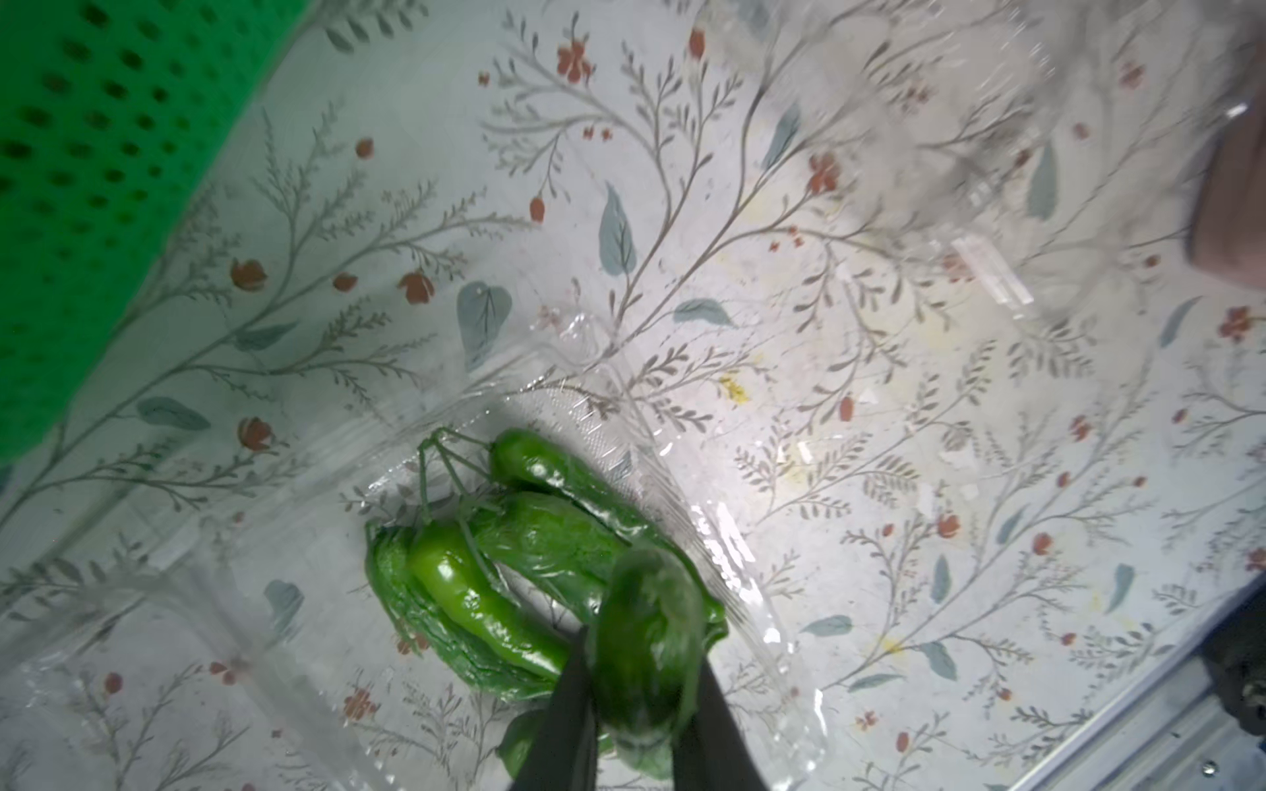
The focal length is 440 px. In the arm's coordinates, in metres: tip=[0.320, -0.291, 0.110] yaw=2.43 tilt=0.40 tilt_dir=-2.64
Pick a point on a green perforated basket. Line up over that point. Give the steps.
Green perforated basket: at (129, 80)
Where the gripper would land: (603, 519)
Offset right in the picture ≈ -0.110 m
Offset up in the picture ≈ 0.118 m
Picture right, in the arm's axes = (cos(yaw), sin(yaw)) = (cos(2.43), sin(2.43)) = (-0.757, 0.653)
Picture up, in the arm's axes = (-sin(yaw), cos(yaw)) = (-0.653, -0.757)
Move = offset right × picture right + offset up × picture up = -0.110 × (-0.757, 0.653) + 0.118 × (-0.653, -0.757) = (0.006, -0.161) m
Goal = tip + move = (0.320, -0.291) + (0.006, -0.161) = (0.326, -0.452) m
Distance to move = √(0.006² + (-0.161)²) = 0.161 m
Already lined up (within 0.02 m)? 0.161 ≥ 0.02, so no
